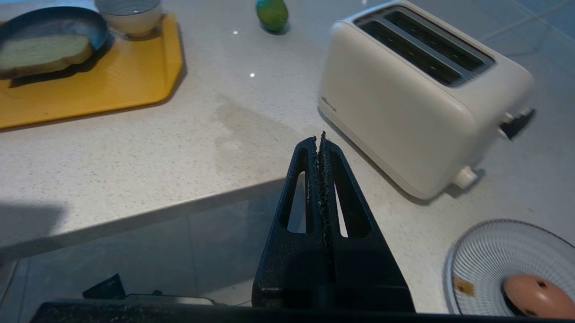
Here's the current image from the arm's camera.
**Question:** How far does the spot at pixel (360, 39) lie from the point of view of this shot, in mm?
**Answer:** The spot at pixel (360, 39) sits about 333 mm away.

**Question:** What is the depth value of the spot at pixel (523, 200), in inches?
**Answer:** Maybe 16.1 in.

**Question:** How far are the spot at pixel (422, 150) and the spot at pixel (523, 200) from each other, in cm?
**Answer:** Close to 21.4 cm.

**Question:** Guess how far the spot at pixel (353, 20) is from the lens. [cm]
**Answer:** 34.6 cm or so.

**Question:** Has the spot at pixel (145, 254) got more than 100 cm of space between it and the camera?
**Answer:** Nope

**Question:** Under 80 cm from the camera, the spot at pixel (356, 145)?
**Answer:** Yep

